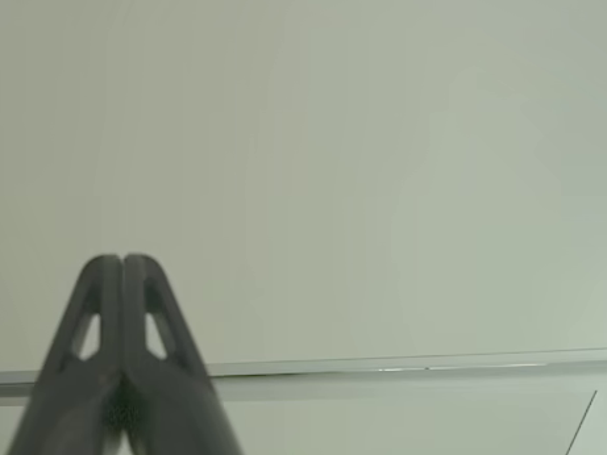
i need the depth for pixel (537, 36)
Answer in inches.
approx. 28.6 in

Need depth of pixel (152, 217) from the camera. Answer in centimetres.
approx. 73.0 cm

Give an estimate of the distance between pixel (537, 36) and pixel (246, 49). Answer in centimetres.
approx. 29.8 cm

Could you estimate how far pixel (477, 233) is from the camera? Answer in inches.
approx. 33.3 in

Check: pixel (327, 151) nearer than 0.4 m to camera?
no

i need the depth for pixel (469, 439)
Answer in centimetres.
approx. 103.7 cm

